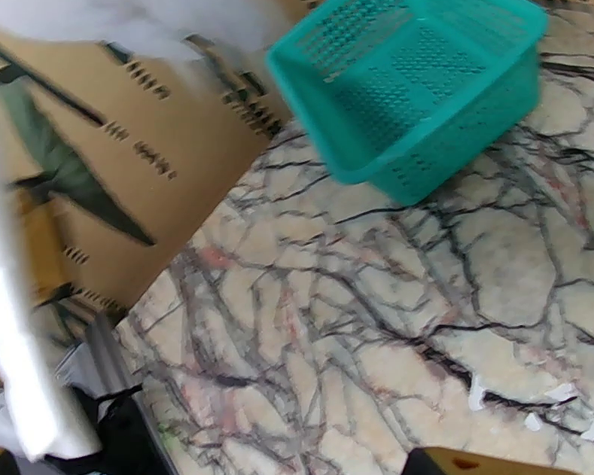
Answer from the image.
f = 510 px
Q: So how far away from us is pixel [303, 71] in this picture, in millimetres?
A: Around 681 mm.
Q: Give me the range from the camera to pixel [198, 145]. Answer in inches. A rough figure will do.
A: Around 30 in.
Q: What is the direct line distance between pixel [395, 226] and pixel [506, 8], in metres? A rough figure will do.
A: Around 0.25 m.
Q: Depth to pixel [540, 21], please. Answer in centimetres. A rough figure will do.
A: Around 38 cm.
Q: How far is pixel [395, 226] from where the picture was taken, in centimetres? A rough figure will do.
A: Around 52 cm.
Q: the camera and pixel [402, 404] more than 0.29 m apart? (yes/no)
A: Yes.
